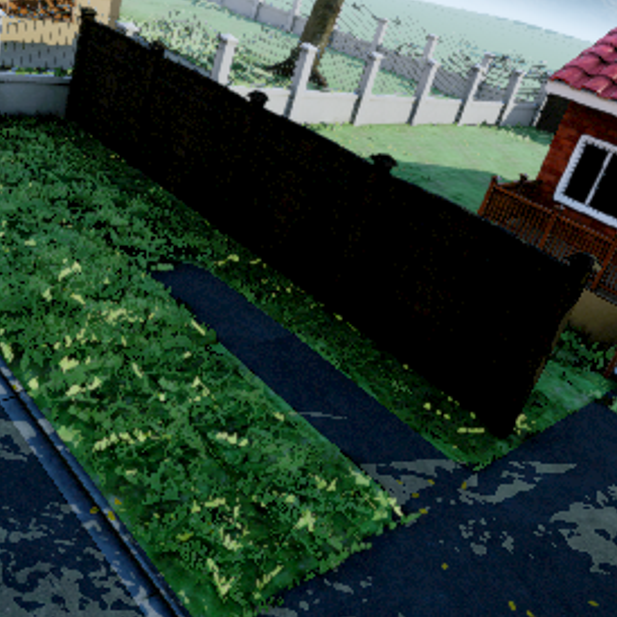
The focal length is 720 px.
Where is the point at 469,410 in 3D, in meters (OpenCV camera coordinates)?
(2.04, 1.29, 10.11)

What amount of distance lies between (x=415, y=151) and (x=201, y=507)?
1710 centimetres

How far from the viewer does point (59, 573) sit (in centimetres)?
618

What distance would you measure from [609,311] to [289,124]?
6312mm

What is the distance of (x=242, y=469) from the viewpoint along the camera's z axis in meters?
7.90

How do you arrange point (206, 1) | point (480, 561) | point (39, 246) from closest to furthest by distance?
point (480, 561)
point (39, 246)
point (206, 1)

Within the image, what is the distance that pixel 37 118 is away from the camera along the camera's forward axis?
15.2 metres

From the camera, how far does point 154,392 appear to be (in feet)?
27.7

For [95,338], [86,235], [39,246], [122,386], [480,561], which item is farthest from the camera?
[86,235]

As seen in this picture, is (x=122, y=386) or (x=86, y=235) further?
(x=86, y=235)

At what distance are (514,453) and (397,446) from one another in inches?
63.0

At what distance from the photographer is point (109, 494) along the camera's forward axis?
23.3 feet

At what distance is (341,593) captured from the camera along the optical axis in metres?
6.95

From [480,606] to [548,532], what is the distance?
5.37ft

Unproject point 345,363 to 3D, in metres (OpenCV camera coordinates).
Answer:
(0.45, 0.72, 10.34)

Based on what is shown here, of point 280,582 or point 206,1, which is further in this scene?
point 206,1

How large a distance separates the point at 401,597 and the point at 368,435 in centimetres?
224

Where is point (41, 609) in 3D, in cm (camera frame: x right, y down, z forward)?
(-217, 239, 584)

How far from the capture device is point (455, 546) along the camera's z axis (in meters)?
7.92

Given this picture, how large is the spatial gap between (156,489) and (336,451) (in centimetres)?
226

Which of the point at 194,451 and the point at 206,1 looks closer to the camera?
the point at 194,451

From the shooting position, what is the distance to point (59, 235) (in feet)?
36.1

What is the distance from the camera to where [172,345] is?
9.38 m
